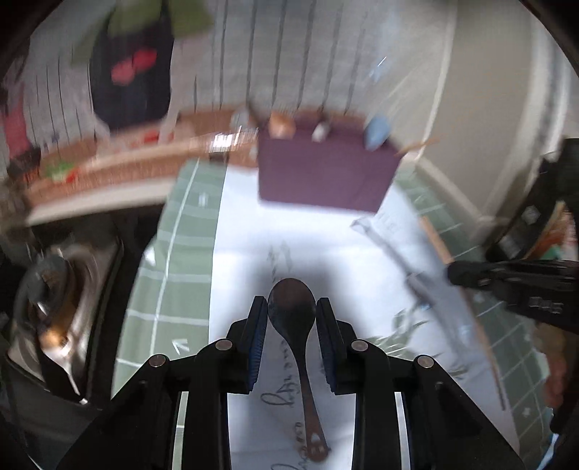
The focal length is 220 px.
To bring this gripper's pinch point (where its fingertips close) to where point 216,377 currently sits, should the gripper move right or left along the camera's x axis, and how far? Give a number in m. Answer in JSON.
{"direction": "left", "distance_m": 0.023}

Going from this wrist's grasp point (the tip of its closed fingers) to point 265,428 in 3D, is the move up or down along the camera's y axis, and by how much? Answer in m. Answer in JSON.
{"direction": "down", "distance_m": 0.099}

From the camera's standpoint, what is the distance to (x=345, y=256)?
0.820ft

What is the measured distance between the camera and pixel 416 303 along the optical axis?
0.695 ft

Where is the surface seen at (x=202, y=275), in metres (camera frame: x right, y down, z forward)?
(-0.087, 0.031, 0.207)

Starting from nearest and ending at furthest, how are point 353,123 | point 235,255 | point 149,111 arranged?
point 235,255
point 149,111
point 353,123

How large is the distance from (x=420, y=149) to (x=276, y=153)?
330mm

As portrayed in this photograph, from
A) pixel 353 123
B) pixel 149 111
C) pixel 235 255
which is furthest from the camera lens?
pixel 353 123

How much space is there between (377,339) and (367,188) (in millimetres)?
192

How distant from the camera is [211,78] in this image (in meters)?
0.246

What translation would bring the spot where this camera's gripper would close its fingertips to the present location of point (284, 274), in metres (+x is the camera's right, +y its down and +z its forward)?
(-0.006, -0.004, 0.093)

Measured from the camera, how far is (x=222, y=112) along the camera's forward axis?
29.0 cm

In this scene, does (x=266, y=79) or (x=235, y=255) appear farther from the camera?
(x=266, y=79)

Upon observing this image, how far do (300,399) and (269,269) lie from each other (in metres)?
0.130

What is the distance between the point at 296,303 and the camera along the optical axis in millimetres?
134

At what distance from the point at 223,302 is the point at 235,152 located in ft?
0.809

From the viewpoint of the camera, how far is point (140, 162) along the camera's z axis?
30.2 centimetres

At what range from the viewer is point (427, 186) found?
363 mm

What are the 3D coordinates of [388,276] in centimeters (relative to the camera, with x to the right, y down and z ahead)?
(11.1, 3.6, 23.6)

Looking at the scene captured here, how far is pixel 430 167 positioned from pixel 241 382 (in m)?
0.468

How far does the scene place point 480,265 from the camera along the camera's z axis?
4.84 inches

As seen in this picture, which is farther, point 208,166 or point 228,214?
point 208,166

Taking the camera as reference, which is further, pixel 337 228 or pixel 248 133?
pixel 248 133

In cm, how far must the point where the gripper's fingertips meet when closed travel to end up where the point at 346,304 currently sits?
9.7

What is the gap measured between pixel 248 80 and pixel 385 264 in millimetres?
320

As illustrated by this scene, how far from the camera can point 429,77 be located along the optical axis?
263 millimetres

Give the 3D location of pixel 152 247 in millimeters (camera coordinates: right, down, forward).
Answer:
(-149, 3, 209)
